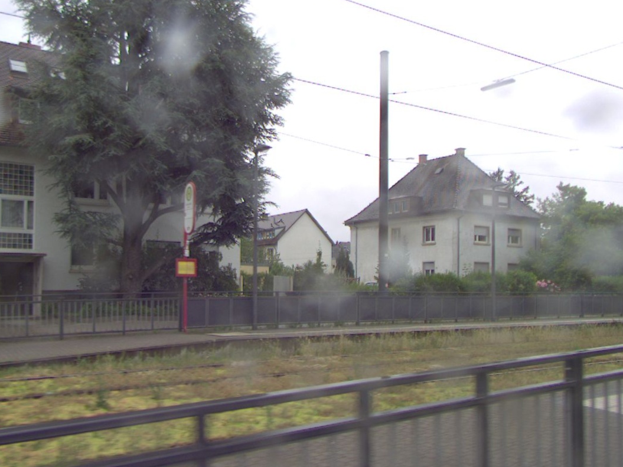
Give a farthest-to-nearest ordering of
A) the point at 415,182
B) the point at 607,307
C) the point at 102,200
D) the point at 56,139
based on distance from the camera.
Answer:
the point at 415,182 → the point at 607,307 → the point at 102,200 → the point at 56,139

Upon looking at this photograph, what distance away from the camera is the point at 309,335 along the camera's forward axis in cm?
1296

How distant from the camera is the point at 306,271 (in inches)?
1144

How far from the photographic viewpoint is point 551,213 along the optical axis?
50658mm

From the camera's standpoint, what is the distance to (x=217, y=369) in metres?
9.32

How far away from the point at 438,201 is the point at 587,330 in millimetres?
30385

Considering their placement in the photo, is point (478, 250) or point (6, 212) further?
point (478, 250)

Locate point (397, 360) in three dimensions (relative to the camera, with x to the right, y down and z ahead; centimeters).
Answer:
(152, 220, 1066)

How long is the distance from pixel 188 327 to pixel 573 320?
487 inches

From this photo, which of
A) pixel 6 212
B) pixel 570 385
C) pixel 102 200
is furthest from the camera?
pixel 102 200

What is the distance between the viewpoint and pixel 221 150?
70.5ft

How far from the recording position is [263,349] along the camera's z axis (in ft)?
39.1

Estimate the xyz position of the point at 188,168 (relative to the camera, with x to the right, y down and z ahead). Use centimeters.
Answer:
(-501, -254, 2341)

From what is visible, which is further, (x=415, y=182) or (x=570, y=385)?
(x=415, y=182)

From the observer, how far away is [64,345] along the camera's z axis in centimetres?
1011

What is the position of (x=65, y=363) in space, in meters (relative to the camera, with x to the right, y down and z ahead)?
(-4.13, 2.11, 9.26)

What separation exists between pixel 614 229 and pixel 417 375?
43.5 m

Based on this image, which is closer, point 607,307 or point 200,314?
point 200,314

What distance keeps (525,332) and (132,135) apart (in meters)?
13.1

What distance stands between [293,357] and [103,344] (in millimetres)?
3569

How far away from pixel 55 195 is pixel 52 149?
299 centimetres

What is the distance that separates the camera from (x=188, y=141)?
19.7 metres

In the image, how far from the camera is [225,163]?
2365 centimetres
